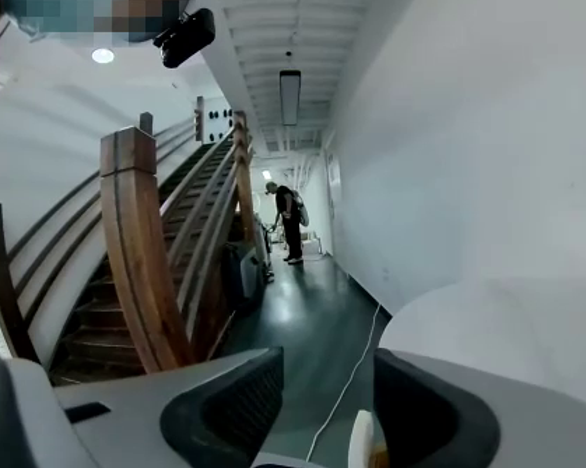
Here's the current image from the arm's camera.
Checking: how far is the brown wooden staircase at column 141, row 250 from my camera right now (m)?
Maybe 0.64 m.
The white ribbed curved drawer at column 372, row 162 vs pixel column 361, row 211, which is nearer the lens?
I can't see the white ribbed curved drawer here.
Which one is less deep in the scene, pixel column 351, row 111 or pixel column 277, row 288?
Pixel column 351, row 111, I think.
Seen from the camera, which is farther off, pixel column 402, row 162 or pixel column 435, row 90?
Pixel column 402, row 162 is the more distant one.
